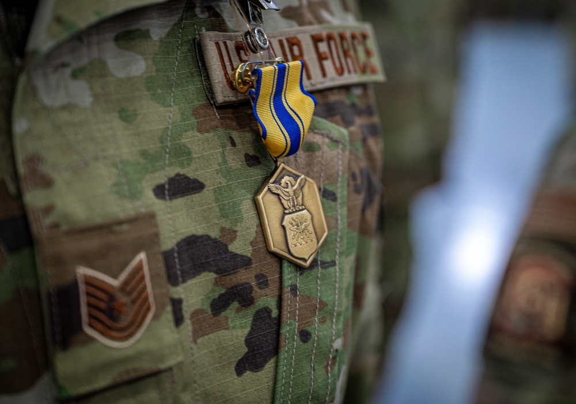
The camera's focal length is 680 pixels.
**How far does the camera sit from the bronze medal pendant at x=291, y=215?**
35 cm

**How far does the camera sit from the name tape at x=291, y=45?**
38 cm

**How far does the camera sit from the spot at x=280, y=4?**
38 cm

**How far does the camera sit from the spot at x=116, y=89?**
32 cm

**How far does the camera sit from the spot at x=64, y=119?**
30 cm

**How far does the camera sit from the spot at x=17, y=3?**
31 cm

